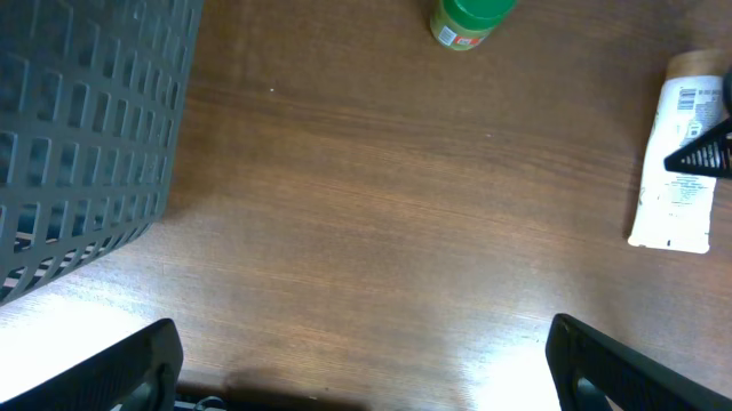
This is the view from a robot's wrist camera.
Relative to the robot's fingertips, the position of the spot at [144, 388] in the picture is lower.
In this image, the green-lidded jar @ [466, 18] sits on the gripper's right.
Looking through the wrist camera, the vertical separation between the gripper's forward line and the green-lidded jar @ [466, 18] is 7.8 cm up.
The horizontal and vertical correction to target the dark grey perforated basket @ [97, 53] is 16.8 cm left and 5.7 cm up.
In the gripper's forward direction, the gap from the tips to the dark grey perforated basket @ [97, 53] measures 17.7 cm.
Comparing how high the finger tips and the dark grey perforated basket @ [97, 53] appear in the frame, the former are lower.
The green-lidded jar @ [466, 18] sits 34.4 cm from the camera.
